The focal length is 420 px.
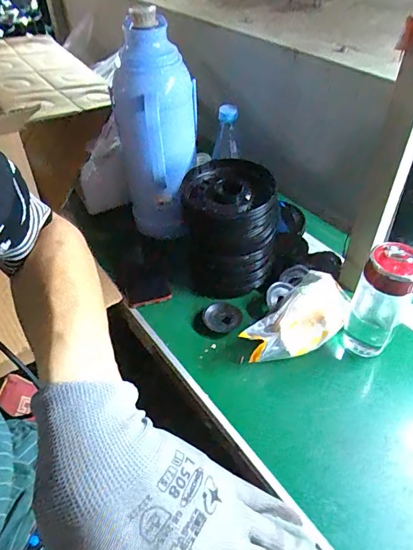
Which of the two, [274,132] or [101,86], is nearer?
[101,86]

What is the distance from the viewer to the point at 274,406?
0.57 m

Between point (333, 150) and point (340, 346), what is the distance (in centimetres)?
48.9

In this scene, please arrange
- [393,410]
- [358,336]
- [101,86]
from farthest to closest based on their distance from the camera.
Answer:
[101,86] > [358,336] > [393,410]

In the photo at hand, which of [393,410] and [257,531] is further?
[393,410]

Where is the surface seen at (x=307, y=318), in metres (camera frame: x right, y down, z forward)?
(0.148, 0.065, 0.614)

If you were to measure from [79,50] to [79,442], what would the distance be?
117.1cm

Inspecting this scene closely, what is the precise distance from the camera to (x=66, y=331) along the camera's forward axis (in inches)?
10.38

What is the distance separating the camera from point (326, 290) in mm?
648

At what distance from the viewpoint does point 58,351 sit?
248 millimetres

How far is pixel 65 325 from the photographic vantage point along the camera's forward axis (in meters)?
0.27

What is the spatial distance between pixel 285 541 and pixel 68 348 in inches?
6.50

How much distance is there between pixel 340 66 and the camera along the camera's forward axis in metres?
0.61

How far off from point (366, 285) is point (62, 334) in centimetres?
43.2

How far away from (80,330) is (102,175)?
613mm

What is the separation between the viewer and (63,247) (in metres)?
0.33

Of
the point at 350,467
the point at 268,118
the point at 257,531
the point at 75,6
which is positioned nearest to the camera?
the point at 257,531

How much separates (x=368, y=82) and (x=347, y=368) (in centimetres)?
42.1

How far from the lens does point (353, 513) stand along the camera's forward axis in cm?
47.1

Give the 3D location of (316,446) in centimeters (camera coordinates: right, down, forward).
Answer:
(13.9, 21.7, 52.9)

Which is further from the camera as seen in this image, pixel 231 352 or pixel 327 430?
pixel 231 352

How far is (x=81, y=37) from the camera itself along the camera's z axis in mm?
1101

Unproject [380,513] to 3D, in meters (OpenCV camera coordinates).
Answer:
(0.196, 0.270, 0.472)
